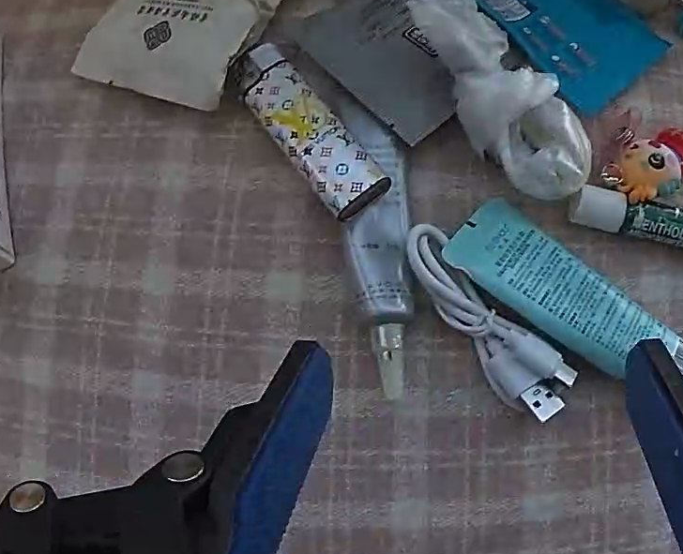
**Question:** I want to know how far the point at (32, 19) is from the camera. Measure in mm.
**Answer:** Around 236 mm.

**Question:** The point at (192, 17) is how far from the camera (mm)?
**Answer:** Around 209 mm.

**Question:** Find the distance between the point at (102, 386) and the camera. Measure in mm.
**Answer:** Around 198 mm.

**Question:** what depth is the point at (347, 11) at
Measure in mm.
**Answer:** Around 216 mm.

